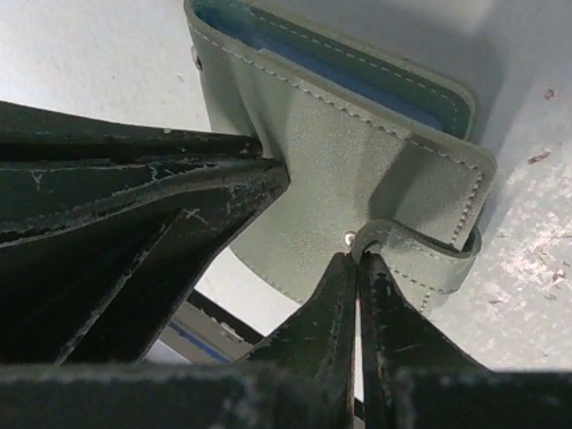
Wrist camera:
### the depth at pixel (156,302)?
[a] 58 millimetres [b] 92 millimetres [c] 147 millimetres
c

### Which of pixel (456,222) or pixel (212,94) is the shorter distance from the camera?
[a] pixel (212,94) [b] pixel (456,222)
b

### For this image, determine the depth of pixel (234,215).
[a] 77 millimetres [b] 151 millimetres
b

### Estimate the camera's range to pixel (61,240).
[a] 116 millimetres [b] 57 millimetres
a

